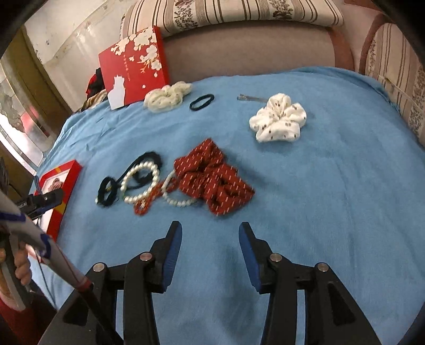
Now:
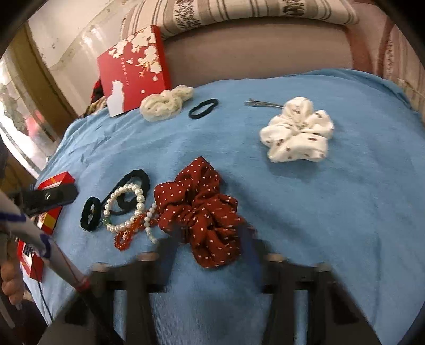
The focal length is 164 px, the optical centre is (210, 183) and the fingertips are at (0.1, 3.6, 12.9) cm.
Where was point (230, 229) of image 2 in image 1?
[234, 186]
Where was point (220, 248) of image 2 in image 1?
[227, 199]
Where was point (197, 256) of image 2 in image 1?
[209, 206]
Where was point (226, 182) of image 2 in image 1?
[226, 156]
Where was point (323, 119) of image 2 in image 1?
[298, 109]
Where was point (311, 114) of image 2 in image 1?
[289, 106]
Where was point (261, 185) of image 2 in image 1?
[252, 158]
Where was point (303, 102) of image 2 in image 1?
[283, 97]
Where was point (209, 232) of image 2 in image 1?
[219, 188]
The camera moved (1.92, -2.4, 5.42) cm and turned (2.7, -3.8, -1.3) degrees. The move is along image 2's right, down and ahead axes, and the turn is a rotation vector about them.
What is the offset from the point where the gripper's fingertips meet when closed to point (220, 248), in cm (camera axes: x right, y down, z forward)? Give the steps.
In image 1: (227, 199)
Lens distortion: too large to triangulate
Depth ≈ 11.4 cm
Right of the camera ≈ 0.8 cm
Down from the camera ≈ 4.8 cm
Offset = (right, down, depth) - fingertips = (0.8, 4.8, 11.4) - (0.1, 3.6, 12.9) = (0.7, 1.2, -1.5) cm
Between the fingers? yes
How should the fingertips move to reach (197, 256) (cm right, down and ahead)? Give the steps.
In image 1: (209, 206)
Lens distortion: too large to triangulate
Depth ≈ 12.0 cm
Right of the camera ≈ -1.0 cm
Down from the camera ≈ 5.8 cm
Offset = (right, down, depth) - fingertips = (-1.0, 5.8, 12.0) - (0.1, 3.6, 12.9) = (-1.1, 2.2, -0.9) cm
Between the fingers? no
